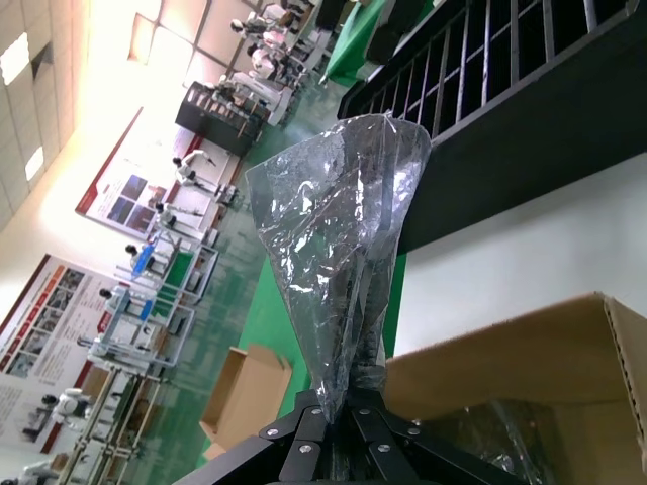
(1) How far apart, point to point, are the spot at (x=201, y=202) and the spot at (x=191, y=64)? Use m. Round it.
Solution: Close to 2.58m.
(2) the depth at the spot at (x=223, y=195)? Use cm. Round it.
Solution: Somewhere near 739cm.
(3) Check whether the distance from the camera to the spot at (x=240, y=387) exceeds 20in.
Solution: Yes
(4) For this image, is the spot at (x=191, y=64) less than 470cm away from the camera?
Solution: No
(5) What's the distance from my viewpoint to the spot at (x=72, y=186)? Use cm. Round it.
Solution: It's 666cm away.
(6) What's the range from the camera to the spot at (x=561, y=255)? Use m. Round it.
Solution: Estimated at 0.43m.
